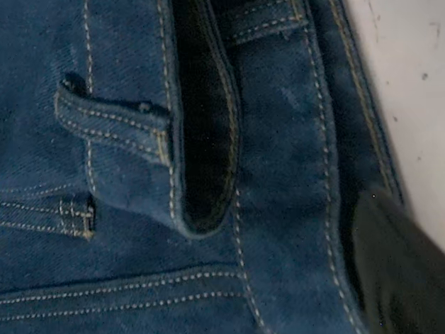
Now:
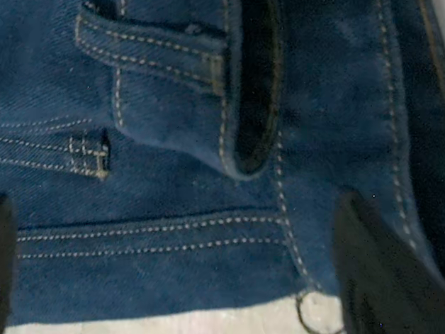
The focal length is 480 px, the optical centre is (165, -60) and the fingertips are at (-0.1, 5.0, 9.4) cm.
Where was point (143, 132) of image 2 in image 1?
[112, 197]
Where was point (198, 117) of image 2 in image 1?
[152, 184]
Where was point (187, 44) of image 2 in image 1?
[140, 120]
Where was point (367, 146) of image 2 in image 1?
[307, 204]
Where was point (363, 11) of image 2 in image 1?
[303, 80]
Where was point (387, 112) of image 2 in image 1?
[323, 172]
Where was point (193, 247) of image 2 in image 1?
[169, 302]
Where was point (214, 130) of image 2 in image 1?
[165, 195]
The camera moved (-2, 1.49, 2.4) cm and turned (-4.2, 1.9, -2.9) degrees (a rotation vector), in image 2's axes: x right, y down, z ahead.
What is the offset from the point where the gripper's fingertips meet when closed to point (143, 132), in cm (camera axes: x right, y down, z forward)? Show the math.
In image 1: (112, 197)
Lens distortion: small
Corrected for the turn = (112, 197) rotated by (4.2, -1.9, 2.9) degrees = (86, 151)
Parallax in x = 86 - 143 = -57 px
Pixels from centre = 86 - 165 = -79 px
Depth = (focal length · move right - pixels from centre · move ahead) / parallax = (480 · (-2) - (-79) · 2.4) / (-57) = (-960 - (-189.6)) / (-57) = -770.4 / (-57) = 13.5 cm
Right of the camera ≈ -0.6 cm
Down from the camera ≈ 5.1 cm
Offset = (right, down, depth) - fingertips = (-0.6, 5.1, 13.5) - (-0.1, 5.0, 9.4) = (-0.5, 0.1, 4.1) cm
If I closed now, would that point be between the fingertips? no
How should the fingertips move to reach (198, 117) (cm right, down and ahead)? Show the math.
In image 1: (152, 184)
Lens distortion: small
Corrected for the turn = (152, 184) rotated by (4.2, -1.9, 2.9) degrees = (126, 140)
Parallax in x = 126 - 198 = -72 px
Pixels from centre = 126 - 165 = -39 px
Depth = (focal length · move right - pixels from centre · move ahead) / parallax = (480 · (-2) - (-39) · 2.4) / (-72) = (-960 - (-93.6)) / (-72) = -866.4 / (-72) = 12.0 cm
Right of the camera ≈ 0.8 cm
Down from the camera ≈ 4.1 cm
Offset = (right, down, depth) - fingertips = (0.8, 4.1, 12.0) - (-0.1, 5.0, 9.4) = (0.9, -0.9, 2.6) cm
If I closed now, would that point be between the fingertips? no
